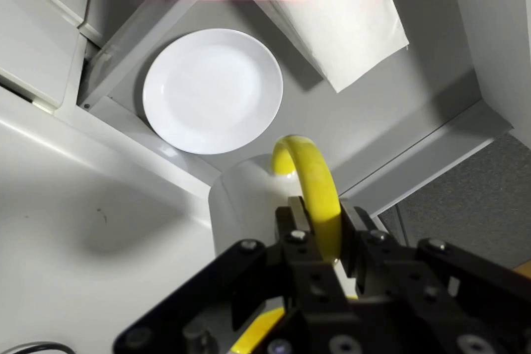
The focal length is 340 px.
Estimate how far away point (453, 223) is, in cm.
262.1
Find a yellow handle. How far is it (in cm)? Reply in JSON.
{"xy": [297, 155], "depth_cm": 16.5}
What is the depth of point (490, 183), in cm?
233.5
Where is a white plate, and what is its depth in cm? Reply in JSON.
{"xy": [213, 85], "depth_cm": 45.9}
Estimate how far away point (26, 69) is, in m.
0.277
